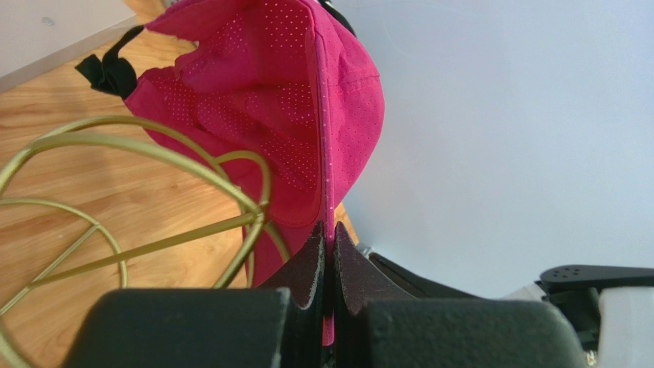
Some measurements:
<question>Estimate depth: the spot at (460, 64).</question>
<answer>In camera coordinates, the spot at (460, 64) has a depth of 65.9 cm.</answer>
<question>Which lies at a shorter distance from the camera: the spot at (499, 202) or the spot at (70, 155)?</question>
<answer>Checking the spot at (499, 202) against the spot at (70, 155), the one with less depth is the spot at (70, 155).</answer>
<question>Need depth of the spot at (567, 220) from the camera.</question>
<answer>In this image, the depth of the spot at (567, 220) is roughly 66.1 cm.</answer>
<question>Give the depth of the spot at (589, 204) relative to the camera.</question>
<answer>The distance from the camera to the spot at (589, 204) is 64.0 cm.</answer>
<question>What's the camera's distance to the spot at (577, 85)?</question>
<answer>The camera is separated from the spot at (577, 85) by 59.6 cm.</answer>
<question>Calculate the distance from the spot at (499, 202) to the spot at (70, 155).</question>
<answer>The segment joining the spot at (499, 202) and the spot at (70, 155) has a length of 72.0 cm.</answer>
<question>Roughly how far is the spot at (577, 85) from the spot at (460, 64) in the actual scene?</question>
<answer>The real-world distance between the spot at (577, 85) and the spot at (460, 64) is approximately 20.8 cm.</answer>
